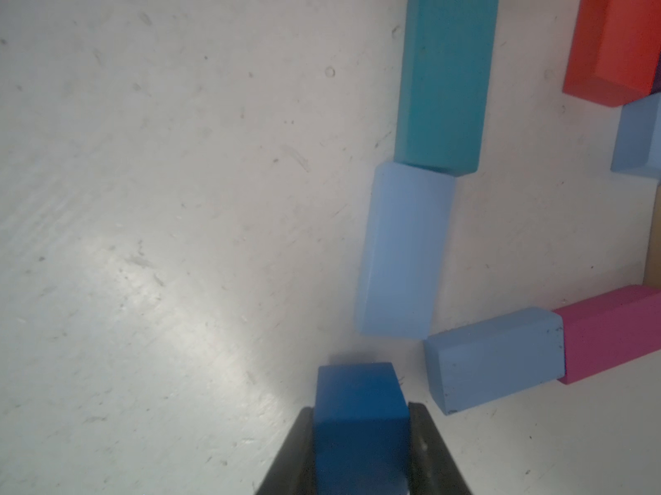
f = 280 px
How far does the point at (239, 91) lie from the point of view of this shot, in mm?
91 millimeters.

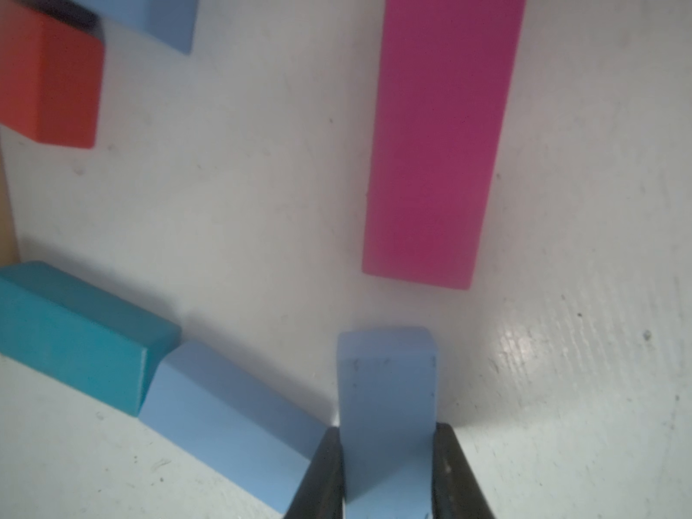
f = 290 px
How far does the point at (581, 472) lie from the point of view of this shot, in mm?
92 millimeters.

